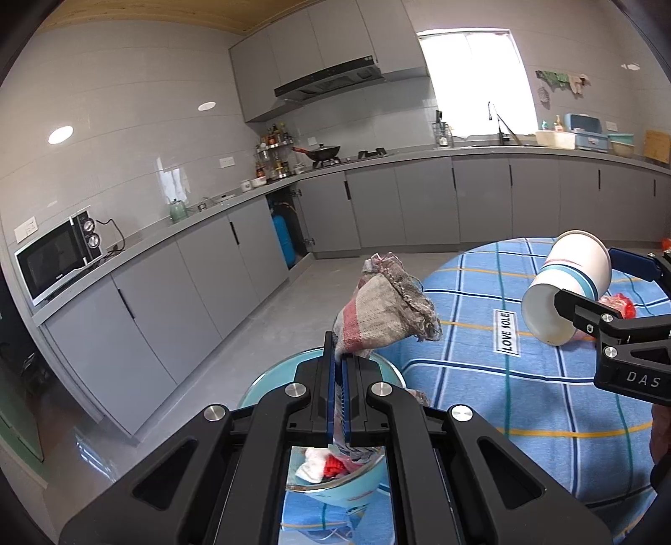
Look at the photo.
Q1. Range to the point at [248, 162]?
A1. 226.8cm.

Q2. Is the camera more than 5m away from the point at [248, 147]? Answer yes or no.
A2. No.

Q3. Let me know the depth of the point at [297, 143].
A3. 243.5cm.

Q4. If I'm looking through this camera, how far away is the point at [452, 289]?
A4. 40.0cm.

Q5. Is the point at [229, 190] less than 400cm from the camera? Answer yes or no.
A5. Yes.

